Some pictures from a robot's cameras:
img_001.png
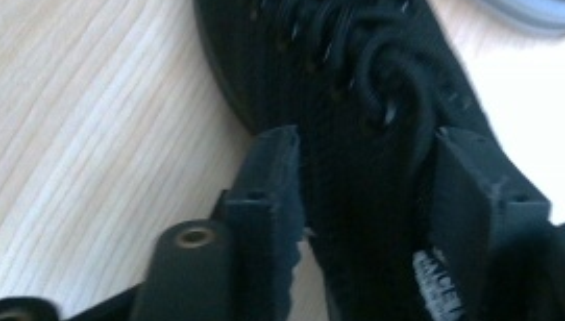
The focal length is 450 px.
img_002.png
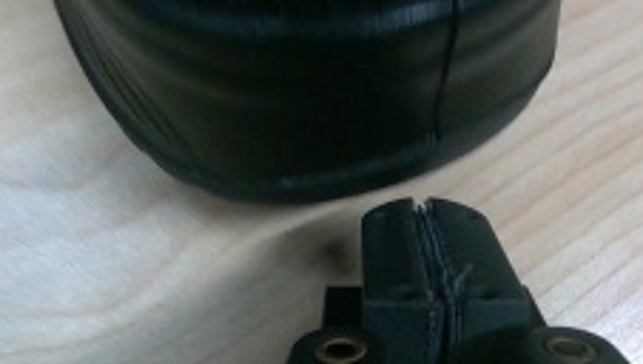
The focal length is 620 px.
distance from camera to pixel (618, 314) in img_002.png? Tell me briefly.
Looks like 11.9 centimeters.
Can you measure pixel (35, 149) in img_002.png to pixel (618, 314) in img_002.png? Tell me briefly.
It comes to 12.0 centimeters.
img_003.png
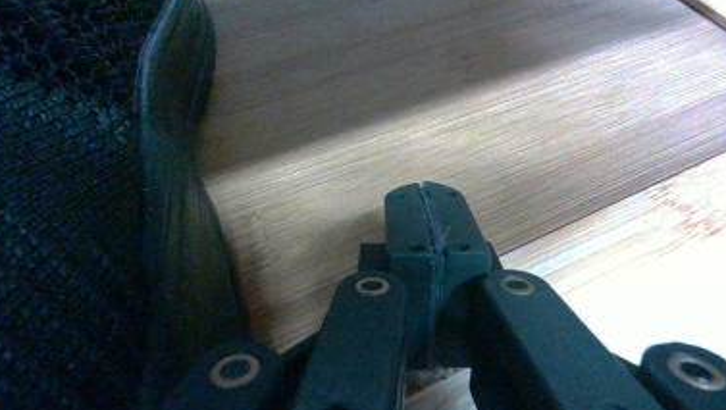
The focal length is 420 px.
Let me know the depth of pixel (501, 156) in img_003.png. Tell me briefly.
Roughly 13.2 centimeters.
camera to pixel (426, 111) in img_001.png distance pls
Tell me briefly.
It's roughly 9.8 centimeters from the lens.
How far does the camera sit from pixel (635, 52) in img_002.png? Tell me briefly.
It's roughly 14.0 centimeters from the lens.
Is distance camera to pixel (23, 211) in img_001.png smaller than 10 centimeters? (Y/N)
N.
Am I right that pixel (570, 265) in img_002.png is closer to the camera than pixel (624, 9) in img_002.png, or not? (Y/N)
Y.
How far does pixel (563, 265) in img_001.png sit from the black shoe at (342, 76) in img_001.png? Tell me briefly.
Roughly 8.4 centimeters in a straight line.
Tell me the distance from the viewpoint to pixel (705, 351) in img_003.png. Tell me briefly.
Around 5.5 centimeters.
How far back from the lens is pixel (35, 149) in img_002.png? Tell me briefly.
That's 12.5 centimeters.
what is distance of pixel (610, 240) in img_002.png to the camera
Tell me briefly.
Close to 12.4 centimeters.
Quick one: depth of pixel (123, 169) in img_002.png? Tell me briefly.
Around 12.5 centimeters.
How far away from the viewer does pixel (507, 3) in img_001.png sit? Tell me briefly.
20.6 centimeters, roughly.
